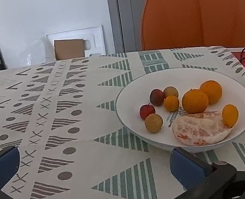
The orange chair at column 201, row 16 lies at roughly 32.1 inches from the camera.
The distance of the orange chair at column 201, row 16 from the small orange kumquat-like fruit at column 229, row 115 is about 25.5 inches.
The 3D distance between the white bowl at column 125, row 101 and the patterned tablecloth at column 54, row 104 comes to 5.7 inches.
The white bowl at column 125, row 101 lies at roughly 14.3 inches from the camera.
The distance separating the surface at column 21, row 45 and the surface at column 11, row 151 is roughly 76.3 inches.
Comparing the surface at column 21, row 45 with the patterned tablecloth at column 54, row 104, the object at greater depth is the surface at column 21, row 45.
